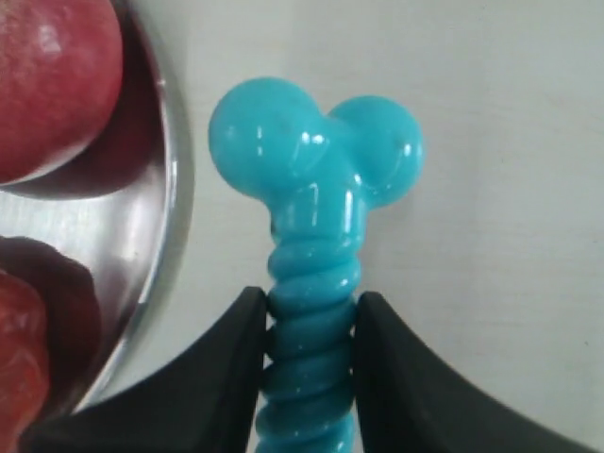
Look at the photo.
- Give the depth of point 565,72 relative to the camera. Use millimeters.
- Approx. 207 mm.
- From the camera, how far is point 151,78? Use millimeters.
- Approx. 170 mm.
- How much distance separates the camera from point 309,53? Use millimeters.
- Approx. 194 mm.
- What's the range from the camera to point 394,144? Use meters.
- Approx. 0.112 m.
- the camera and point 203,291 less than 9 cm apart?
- Nope.
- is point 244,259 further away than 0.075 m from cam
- Yep.
